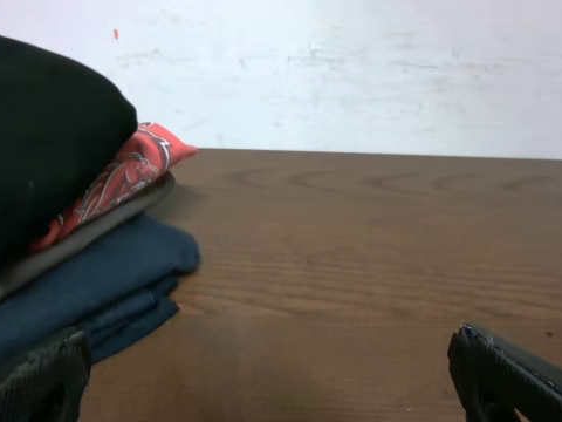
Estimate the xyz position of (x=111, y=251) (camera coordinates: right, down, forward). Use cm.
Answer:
(-13.1, 3.1, 29.0)

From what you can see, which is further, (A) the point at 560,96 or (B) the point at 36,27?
(A) the point at 560,96

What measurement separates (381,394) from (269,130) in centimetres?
41.7

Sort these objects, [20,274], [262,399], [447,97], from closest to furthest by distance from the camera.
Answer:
[20,274] → [262,399] → [447,97]

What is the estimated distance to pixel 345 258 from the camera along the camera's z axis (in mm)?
389

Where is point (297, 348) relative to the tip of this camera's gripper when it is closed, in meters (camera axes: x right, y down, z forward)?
(0.016, 0.072, 0.198)

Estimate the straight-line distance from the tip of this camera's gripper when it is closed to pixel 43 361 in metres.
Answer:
0.05

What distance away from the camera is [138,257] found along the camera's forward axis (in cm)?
29.8

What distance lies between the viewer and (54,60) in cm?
25.0

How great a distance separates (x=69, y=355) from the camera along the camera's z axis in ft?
0.28

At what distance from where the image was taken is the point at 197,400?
0.832 ft

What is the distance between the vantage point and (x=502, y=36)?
0.54m

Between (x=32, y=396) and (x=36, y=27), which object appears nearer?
(x=32, y=396)

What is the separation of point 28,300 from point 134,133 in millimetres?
141

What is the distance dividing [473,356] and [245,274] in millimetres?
286

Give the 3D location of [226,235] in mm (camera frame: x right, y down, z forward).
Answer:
(-59, 26, 411)

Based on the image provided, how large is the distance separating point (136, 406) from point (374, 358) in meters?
0.17

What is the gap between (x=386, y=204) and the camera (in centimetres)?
48.5

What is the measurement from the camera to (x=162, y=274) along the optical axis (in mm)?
311

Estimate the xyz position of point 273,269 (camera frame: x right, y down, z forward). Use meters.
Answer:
(-0.008, 0.056, 0.369)

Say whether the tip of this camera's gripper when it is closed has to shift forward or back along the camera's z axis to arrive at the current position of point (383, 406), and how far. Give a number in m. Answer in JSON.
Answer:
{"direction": "forward", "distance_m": 0.163}

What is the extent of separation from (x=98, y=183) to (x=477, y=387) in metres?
0.27

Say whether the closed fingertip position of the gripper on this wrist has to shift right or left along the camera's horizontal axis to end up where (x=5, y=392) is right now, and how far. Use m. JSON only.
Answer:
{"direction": "left", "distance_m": 0.044}

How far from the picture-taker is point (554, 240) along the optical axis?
436 millimetres

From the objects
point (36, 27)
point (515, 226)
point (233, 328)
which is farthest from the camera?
point (36, 27)

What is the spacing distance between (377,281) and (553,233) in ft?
0.80
